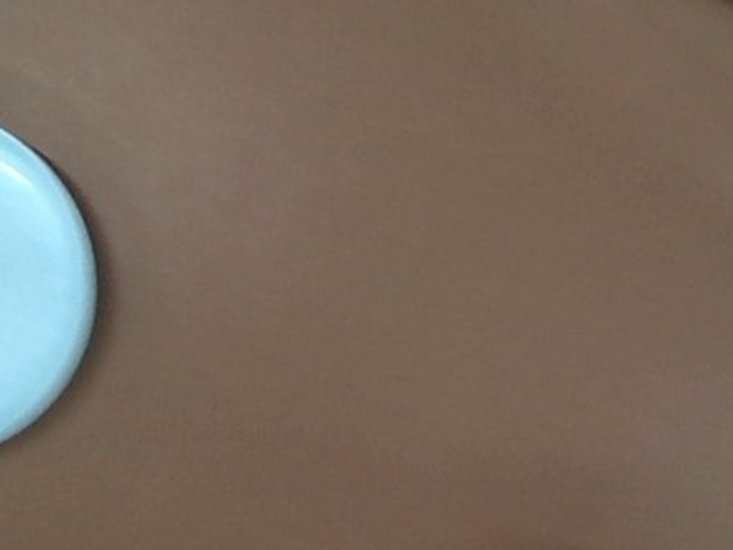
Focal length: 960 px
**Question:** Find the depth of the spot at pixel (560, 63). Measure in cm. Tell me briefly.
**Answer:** From the viewpoint of this photo, the spot at pixel (560, 63) is 52.9 centimeters away.

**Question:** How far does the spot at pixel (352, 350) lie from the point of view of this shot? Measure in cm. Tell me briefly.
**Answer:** The distance from the camera to the spot at pixel (352, 350) is 52.6 centimeters.

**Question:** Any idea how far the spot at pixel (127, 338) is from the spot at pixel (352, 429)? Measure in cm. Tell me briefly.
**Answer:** Straight-line distance, the spot at pixel (127, 338) to the spot at pixel (352, 429): 13.2 centimeters.

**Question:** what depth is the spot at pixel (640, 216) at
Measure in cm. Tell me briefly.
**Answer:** The spot at pixel (640, 216) has a depth from the camera of 52.6 centimeters.

